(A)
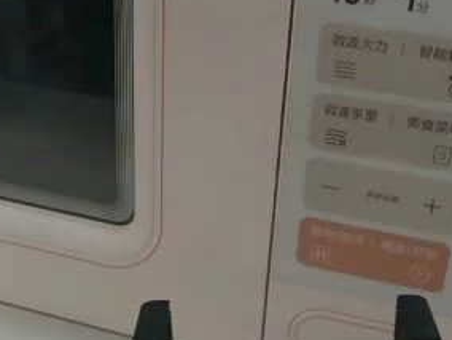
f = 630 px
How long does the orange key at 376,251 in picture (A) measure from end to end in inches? Around 2.3 inches
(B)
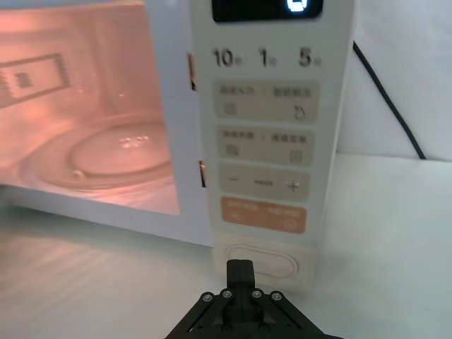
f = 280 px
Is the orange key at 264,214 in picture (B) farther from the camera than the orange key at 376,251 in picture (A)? Nope
